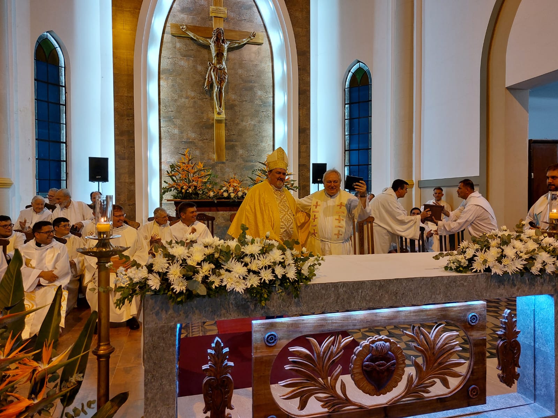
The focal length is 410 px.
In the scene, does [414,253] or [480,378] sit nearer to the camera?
[480,378]

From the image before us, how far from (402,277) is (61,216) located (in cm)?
721

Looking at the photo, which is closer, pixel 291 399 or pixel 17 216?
pixel 291 399

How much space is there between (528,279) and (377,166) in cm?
909

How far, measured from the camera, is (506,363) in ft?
8.09

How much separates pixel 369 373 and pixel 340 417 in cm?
27

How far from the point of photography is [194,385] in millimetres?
2840

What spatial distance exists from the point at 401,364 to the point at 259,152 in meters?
10.3

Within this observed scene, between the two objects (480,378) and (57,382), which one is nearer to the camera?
(57,382)

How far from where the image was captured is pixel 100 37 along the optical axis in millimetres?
10781

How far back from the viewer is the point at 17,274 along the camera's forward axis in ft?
3.98

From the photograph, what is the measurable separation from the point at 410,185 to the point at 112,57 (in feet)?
27.0

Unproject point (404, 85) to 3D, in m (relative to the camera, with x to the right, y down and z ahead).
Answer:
(3.00, -2.97, 9.79)

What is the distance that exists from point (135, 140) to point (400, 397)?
32.4 feet

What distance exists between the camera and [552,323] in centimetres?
245

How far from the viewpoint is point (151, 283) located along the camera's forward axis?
179cm

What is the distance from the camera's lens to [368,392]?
85.6 inches

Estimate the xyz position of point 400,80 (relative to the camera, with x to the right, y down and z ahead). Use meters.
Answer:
(2.93, -3.10, 9.86)

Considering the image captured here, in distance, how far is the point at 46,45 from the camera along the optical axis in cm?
994

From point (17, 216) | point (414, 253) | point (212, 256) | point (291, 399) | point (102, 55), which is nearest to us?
point (212, 256)

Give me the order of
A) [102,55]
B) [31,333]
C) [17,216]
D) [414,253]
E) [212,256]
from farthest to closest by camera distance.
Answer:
[102,55] → [17,216] → [31,333] → [414,253] → [212,256]

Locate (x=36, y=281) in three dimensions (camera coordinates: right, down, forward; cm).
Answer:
(-259, 78, 436)

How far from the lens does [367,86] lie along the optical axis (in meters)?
11.7
